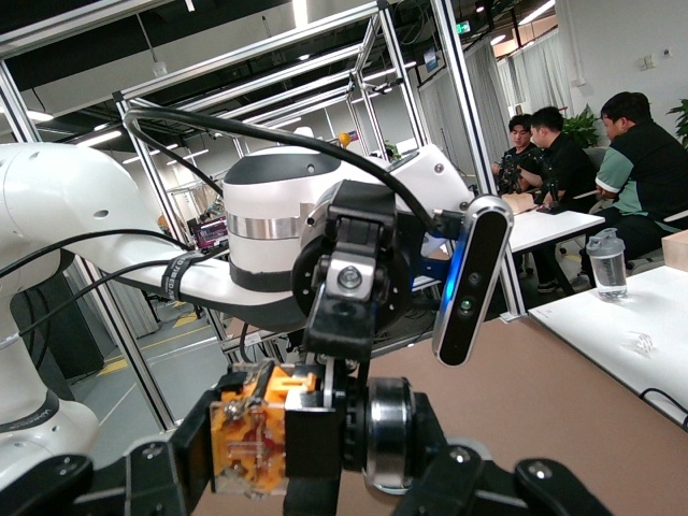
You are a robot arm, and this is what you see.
Along the camera's viewing axis, point x=263, y=249 is 29.9 cm out.
The estimated depth of point x=278, y=463 from the camera is 13.2 cm.
Of point x=659, y=198 and point x=399, y=354, the shallower in depth is point x=399, y=354.
Of point x=361, y=184 and point x=667, y=420, the one sitting further away is point x=667, y=420.
